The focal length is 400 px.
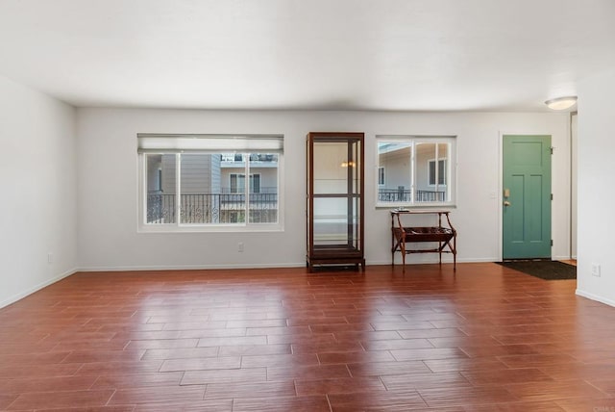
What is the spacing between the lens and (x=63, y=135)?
521 centimetres

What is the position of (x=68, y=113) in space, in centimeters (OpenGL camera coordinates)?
(-315, 122, -532)

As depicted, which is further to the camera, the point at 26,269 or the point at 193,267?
the point at 193,267

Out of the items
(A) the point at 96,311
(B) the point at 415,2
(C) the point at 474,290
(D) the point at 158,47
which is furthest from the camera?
(C) the point at 474,290

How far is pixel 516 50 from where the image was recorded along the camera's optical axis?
132 inches

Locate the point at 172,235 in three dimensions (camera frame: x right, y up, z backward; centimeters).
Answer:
(-191, -41, -572)

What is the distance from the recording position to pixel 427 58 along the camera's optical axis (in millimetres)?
3539

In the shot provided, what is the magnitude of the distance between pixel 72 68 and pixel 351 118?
3.55 m

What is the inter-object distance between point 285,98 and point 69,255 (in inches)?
139

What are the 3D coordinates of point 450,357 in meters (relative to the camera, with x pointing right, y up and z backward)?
(0.95, -1.01, -2.70)

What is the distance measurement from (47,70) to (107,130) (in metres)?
1.79

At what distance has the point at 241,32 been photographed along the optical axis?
292 cm

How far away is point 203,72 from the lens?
3910mm

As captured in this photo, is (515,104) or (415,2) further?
(515,104)

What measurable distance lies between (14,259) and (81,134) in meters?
2.05

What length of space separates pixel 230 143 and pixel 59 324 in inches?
126

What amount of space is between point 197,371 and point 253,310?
4.19ft

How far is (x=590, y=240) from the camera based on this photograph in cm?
418

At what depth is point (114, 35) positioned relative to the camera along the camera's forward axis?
295 centimetres

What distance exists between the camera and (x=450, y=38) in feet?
10.1

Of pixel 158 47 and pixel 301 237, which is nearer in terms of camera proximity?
pixel 158 47

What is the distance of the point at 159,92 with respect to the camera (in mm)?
4699

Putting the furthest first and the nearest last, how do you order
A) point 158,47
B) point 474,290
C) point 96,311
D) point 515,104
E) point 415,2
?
point 515,104 > point 474,290 > point 96,311 > point 158,47 > point 415,2
